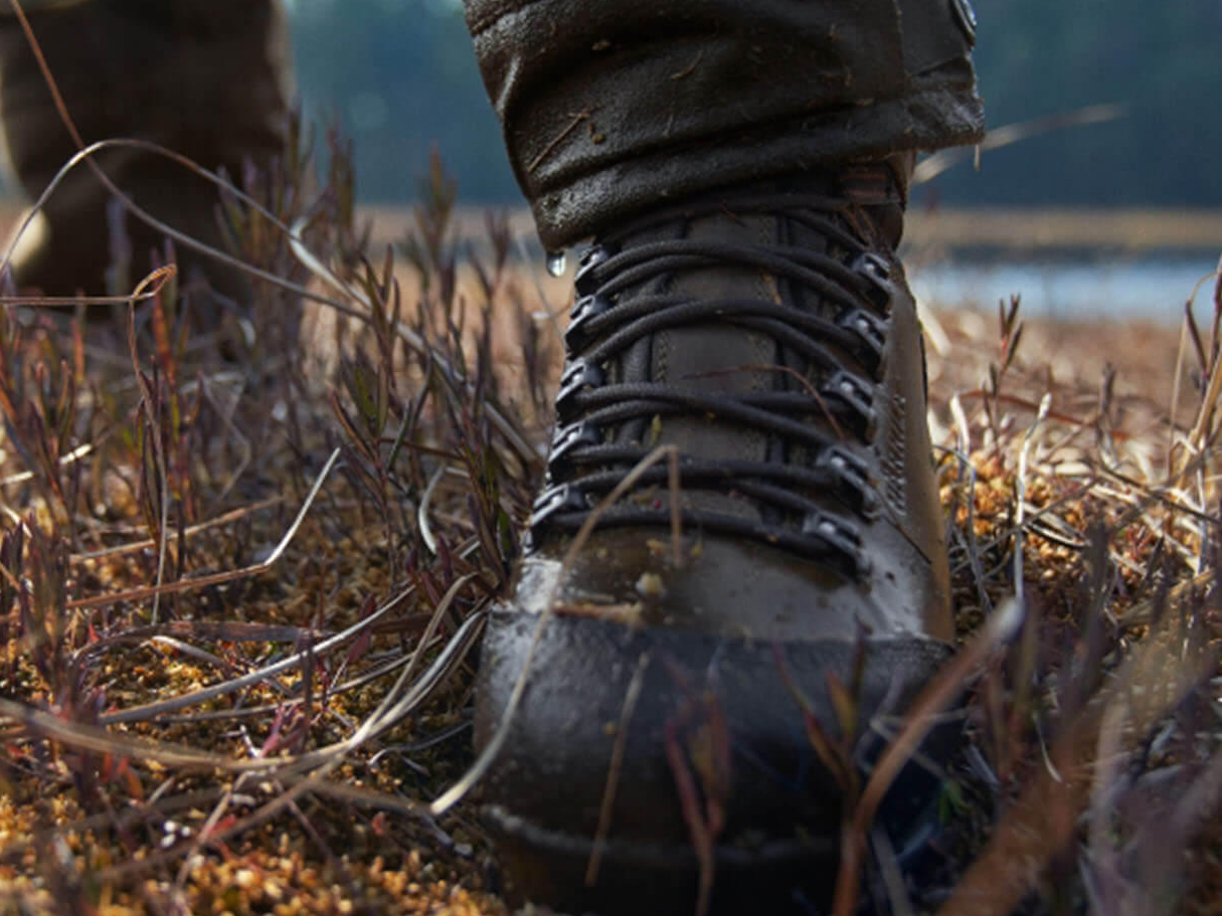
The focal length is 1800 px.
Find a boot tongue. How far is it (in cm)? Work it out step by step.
Position in the image: (739, 342)
Edges: (688, 496), (845, 173)
Size in pixels = √((845 − 688)² + (496 − 173)²) = 359 px
True size ≈ 9.7 cm
Depth = focal length × true size / size in pixels = 1800 × 9.7 / 359 = 48.6 cm
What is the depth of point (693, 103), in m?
0.49
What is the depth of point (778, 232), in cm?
49.7
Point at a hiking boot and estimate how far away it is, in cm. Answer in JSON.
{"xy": [723, 574], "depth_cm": 44.4}
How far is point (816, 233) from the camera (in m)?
0.50
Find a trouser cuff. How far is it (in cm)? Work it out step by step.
Position in the image: (732, 68)
Edges: (506, 123), (968, 10)
Size in pixels = √((968 − 506)² + (123 − 10)²) = 476 px
True size ≈ 13.0 cm
Depth = focal length × true size / size in pixels = 1800 × 13.0 / 476 = 49.2 cm
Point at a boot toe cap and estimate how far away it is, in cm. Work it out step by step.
Position in the image: (684, 762)
Edges: (489, 771), (950, 735)
Size in pixels = √((950 − 489)² + (771 − 735)²) = 462 px
True size ≈ 10.8 cm
Depth = focal length × true size / size in pixels = 1800 × 10.8 / 462 = 42.1 cm
